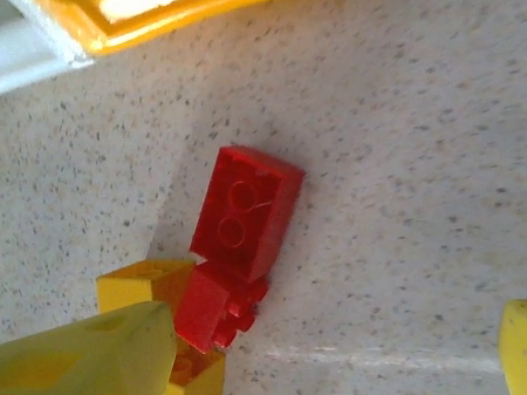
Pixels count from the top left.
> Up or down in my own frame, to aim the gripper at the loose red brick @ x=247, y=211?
Down.
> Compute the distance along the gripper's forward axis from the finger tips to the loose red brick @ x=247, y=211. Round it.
9 cm.
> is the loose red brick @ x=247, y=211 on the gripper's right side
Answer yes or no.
No.
